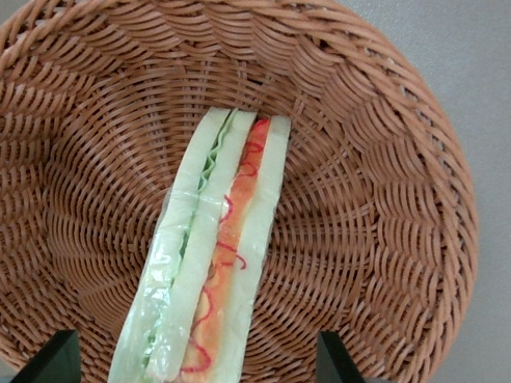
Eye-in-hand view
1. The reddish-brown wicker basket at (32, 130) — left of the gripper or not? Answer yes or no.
yes
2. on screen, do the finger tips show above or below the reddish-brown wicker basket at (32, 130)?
below
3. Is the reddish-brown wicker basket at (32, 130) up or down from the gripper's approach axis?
up
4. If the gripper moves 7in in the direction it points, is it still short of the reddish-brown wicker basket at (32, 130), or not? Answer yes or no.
no
